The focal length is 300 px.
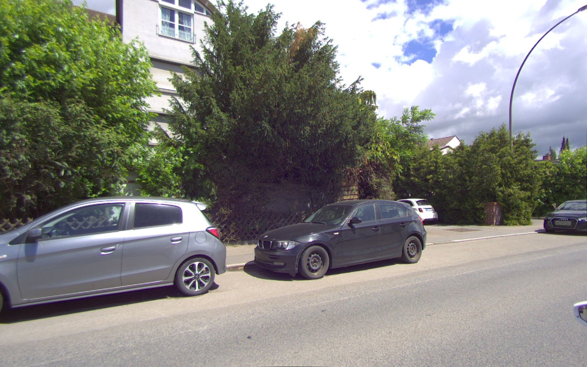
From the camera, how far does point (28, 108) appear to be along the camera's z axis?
713cm

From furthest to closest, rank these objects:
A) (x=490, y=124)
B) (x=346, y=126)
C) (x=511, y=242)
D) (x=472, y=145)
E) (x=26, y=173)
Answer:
(x=490, y=124)
(x=472, y=145)
(x=511, y=242)
(x=346, y=126)
(x=26, y=173)

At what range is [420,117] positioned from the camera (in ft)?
46.0

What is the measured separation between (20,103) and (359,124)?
810 cm

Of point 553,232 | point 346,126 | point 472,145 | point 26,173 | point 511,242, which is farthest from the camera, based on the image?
point 472,145

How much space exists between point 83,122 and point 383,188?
952 centimetres

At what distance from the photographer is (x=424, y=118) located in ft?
45.9

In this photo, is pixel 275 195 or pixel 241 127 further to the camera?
pixel 275 195

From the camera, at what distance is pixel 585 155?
20.3 metres

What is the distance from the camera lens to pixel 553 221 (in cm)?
1257

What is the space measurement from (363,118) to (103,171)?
7.31 m

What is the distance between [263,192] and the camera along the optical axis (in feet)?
30.0

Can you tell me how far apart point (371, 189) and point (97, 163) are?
932cm

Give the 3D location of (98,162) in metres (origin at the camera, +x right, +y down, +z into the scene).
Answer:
(-5.54, -0.63, 8.45)

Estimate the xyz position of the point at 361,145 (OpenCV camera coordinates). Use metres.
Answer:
(2.55, -1.50, 11.64)

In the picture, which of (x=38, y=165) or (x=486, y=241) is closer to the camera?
(x=38, y=165)

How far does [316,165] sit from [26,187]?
7.26 metres

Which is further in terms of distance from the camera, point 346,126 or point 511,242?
point 511,242

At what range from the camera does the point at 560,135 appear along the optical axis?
5299 centimetres

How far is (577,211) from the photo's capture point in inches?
485

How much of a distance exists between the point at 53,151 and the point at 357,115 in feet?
27.2

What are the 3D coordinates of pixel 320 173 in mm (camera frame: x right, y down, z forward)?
(843, -399, 10240)

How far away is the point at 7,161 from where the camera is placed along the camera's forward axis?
6.04 meters
